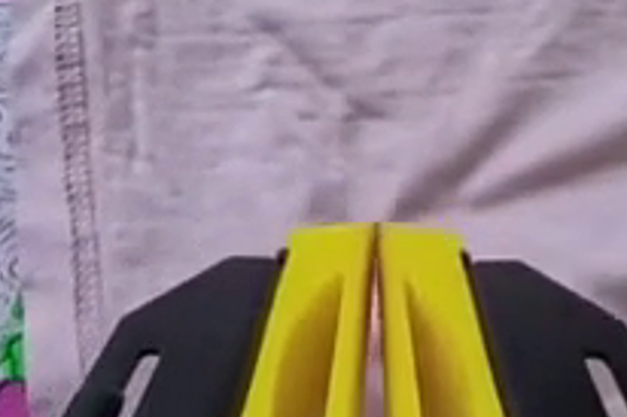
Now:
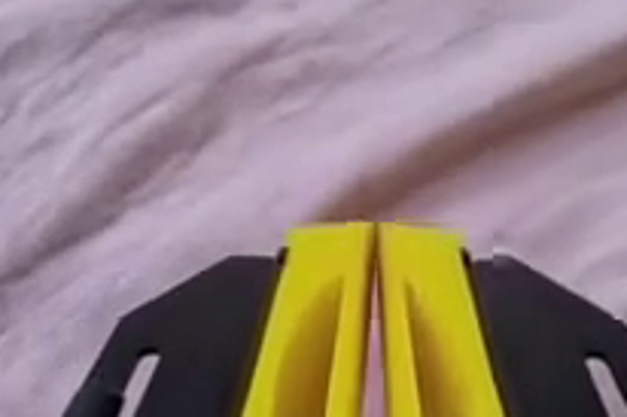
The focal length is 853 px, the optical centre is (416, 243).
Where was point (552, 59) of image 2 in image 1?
out of view
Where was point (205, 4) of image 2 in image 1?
out of view
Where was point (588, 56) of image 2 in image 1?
out of view
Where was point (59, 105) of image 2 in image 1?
out of view
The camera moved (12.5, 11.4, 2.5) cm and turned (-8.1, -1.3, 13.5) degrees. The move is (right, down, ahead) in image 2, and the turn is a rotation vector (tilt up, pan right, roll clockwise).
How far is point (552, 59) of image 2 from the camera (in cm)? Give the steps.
In image 1: out of view, so can't triangulate
Depth by eye ≈ 22.9 cm
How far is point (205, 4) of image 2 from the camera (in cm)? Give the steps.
In image 1: out of view, so can't triangulate
Depth by eye ≈ 21.3 cm
